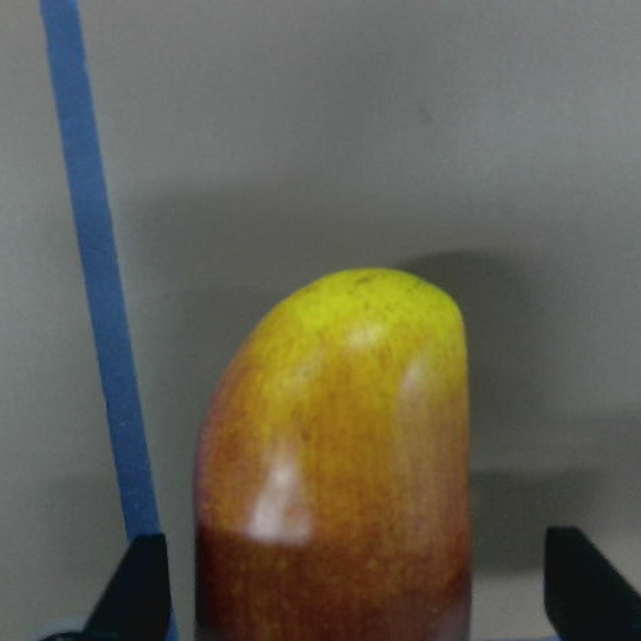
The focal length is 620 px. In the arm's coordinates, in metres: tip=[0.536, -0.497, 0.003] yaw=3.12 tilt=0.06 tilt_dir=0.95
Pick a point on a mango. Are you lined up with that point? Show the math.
Mango: at (335, 468)
Spot straight below the gripper: (349, 517)
Error right in the image ≈ -0.005 m
Error up in the image ≈ 0.037 m
Image right, in the arm's axes = (cos(yaw), sin(yaw)) = (cos(3.12), sin(3.12)) = (-1.000, 0.022)
Image up, in the arm's axes = (-sin(yaw), cos(yaw)) = (-0.022, -1.000)
Move = error right × image right + error up × image up = -0.005 × (-1.000, 0.022) + 0.037 × (-0.022, -1.000) = (0.004, -0.037) m
New position = tip + move = (0.536, -0.497) + (0.004, -0.037) = (0.540, -0.534) m
Length of the move = √(0.004² + (-0.037)²) = 0.037 m
Lined up (within 0.02 m)? 0.037 ≥ 0.02, so no
